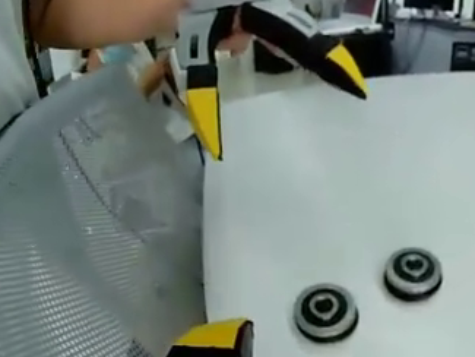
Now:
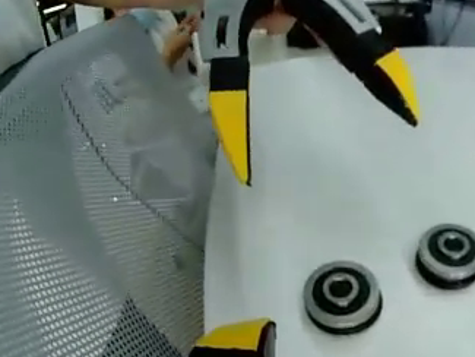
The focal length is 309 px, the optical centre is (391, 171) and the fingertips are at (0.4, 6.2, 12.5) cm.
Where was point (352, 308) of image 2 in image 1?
[334, 321]
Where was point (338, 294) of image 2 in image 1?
[322, 310]
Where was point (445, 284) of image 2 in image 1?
[408, 297]
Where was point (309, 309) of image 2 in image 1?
[298, 322]
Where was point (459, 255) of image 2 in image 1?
[419, 273]
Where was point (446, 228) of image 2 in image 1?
[408, 252]
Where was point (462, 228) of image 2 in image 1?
[422, 251]
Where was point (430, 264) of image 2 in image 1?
[395, 281]
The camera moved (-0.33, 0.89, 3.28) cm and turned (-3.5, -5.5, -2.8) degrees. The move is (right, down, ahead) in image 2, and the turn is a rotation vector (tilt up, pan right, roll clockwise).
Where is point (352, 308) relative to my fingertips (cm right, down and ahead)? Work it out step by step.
In image 1: (334, 321)
Lens distortion: too large to triangulate
Depth ≈ 14.8 cm
Right of the camera ≈ -2.0 cm
Down from the camera ≈ 7.1 cm
Offset = (right, down, depth) - fingertips = (-2.0, 7.1, 14.8) - (0.4, 6.2, 12.5) = (-2.4, 0.9, 2.3) cm
Is that point where the fingertips would close? no
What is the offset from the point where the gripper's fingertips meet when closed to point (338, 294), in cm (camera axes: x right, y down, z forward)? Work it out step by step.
In image 1: (322, 310)
Lens distortion: too large to triangulate
Depth ≈ 15.3 cm
Right of the camera ≈ -2.8 cm
Down from the camera ≈ 6.5 cm
Offset = (right, down, depth) - fingertips = (-2.8, 6.5, 15.3) - (0.4, 6.2, 12.5) = (-3.2, 0.3, 2.8) cm
Is that point where the fingertips would close? no
